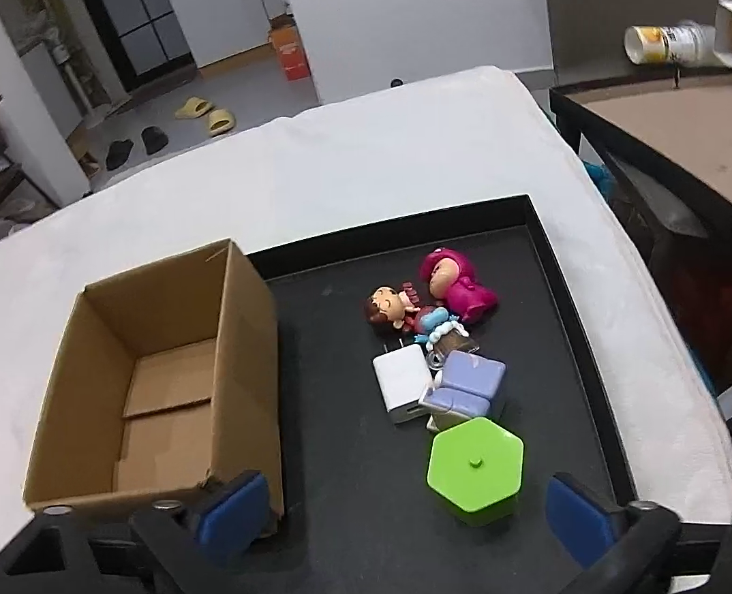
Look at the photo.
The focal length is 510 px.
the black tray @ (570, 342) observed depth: 35.6cm
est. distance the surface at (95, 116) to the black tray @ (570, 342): 345.0cm
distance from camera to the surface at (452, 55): 159.3cm
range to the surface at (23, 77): 157.2cm
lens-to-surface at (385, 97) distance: 73.6cm
